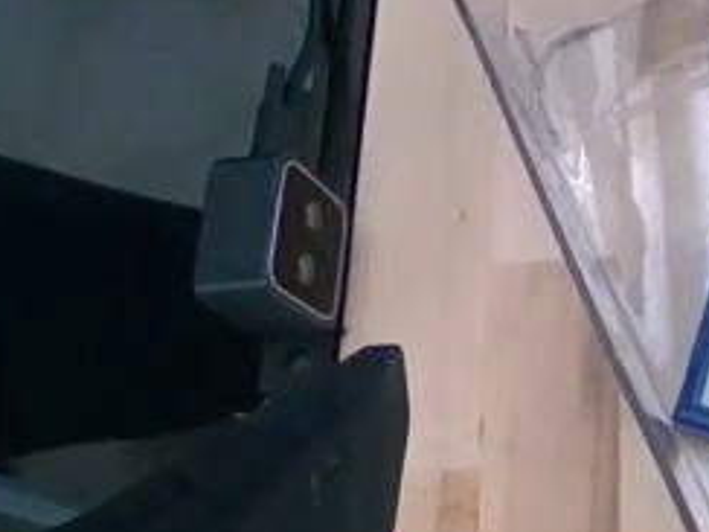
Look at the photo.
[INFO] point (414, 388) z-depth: 12.5 in.
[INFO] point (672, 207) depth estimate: 12.0 in.
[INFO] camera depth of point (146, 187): 57.6 in.
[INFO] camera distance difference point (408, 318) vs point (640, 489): 1.9 in.
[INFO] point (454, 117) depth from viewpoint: 13.7 in.
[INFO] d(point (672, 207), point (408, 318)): 3.8 in.
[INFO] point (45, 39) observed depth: 64.6 in.
